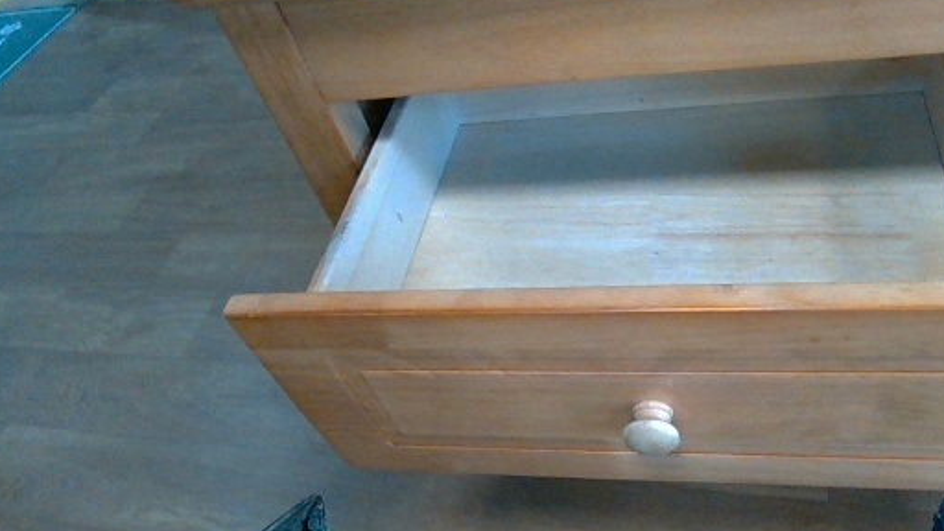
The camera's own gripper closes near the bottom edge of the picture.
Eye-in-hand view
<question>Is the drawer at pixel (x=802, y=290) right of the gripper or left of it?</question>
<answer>Pretty sure it's right.</answer>
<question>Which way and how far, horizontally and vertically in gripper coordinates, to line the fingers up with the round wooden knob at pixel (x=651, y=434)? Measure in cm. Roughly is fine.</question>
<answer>Shift 3 centimeters right and 13 centimeters down.</answer>
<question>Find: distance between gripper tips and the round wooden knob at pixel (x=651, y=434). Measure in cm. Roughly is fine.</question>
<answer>Roughly 23 centimeters.</answer>
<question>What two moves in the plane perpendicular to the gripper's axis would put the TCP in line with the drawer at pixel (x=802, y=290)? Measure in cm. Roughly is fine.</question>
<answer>It's 8 centimeters right and 5 centimeters down.</answer>
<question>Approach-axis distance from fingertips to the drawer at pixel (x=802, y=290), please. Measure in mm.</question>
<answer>168 millimeters from the fingertips.</answer>
